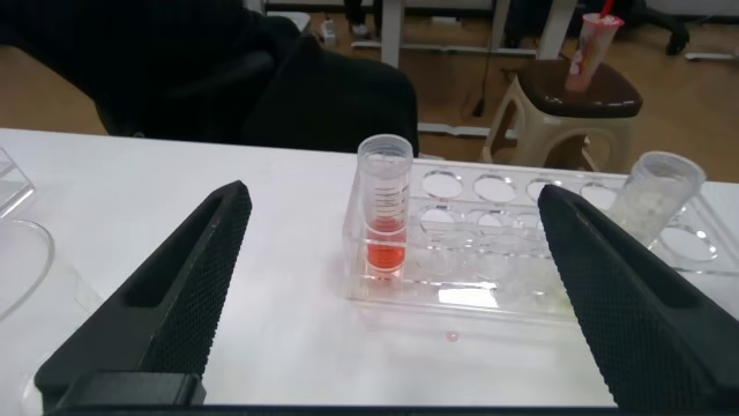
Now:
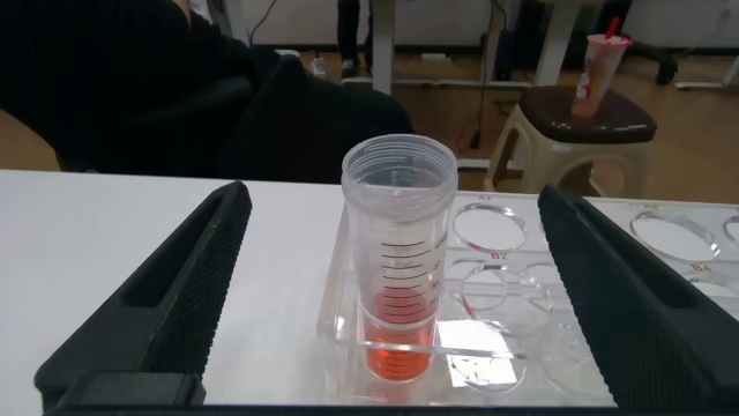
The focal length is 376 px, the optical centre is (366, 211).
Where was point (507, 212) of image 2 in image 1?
[459, 174]
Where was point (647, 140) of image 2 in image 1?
[631, 115]
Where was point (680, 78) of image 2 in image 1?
[691, 48]
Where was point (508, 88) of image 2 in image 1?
[516, 55]
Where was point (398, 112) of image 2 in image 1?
[405, 87]
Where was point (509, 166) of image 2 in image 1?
[507, 135]
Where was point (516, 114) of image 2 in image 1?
[514, 87]
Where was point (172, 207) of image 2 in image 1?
[231, 166]
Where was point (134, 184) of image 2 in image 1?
[199, 149]
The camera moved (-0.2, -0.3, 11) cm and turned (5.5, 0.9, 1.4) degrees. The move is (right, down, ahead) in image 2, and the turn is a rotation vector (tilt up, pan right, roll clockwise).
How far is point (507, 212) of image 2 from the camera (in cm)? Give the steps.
Same point in image 1: (459, 174)
Lens distortion: small
Without the rotation = (459, 174) rotated by (-5.5, -0.9, -1.4) degrees = (452, 208)
Disparity in x = 452 - 507 = -55 px
Pixels from centre = 452 - 366 = 86 px
Depth = (focal length · move right - pixels from centre · move ahead) / disparity = (376 · (-0.2) - 86 · 11) / (-55) = (-75.2 - 946) / (-55) = -1021.2 / (-55) = 18.6 cm
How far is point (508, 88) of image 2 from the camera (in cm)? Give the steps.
Same point in image 1: (516, 55)
Lens distortion: small
Without the rotation = (516, 55) rotated by (-5.5, -0.9, -1.4) degrees = (501, 93)
Disparity in x = 501 - 508 = -7 px, too small to triangulate
Depth by eye ≈ 229.0 cm
